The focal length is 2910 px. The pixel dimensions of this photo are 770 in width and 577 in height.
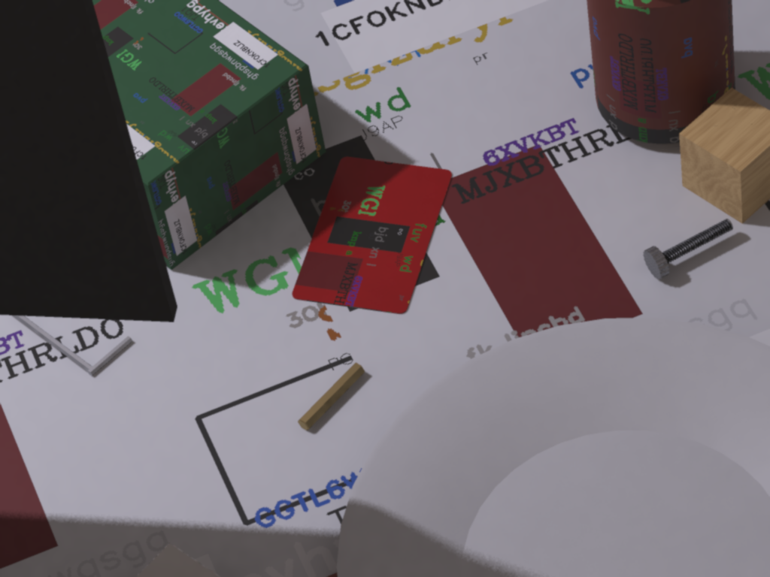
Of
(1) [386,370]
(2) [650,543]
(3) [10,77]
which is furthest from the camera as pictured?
(1) [386,370]

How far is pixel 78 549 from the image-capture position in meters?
1.239

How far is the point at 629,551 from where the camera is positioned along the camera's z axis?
3.938ft

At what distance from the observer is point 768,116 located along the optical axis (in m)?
1.299

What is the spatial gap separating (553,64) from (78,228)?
336 millimetres

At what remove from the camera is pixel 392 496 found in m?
1.219

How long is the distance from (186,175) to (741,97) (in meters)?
0.251

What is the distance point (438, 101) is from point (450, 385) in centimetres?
18.3

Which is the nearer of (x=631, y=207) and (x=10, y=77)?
(x=10, y=77)

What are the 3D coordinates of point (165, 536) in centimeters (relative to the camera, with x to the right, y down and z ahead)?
(-9.3, 10.5, 123.8)

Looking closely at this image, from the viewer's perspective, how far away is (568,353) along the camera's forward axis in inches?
49.40

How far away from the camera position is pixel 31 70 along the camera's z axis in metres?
1.056

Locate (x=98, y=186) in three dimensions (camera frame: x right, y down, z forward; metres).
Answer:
(-0.108, -0.039, 1.104)

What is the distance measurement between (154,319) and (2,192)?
0.089 metres

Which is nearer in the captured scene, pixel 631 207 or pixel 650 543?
pixel 650 543

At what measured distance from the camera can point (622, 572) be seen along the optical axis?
3.919 ft

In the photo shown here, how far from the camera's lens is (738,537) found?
1198 mm
